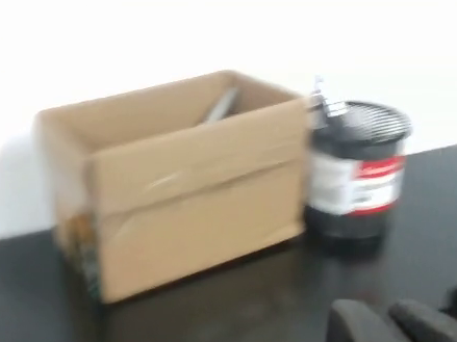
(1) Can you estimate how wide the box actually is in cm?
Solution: 22
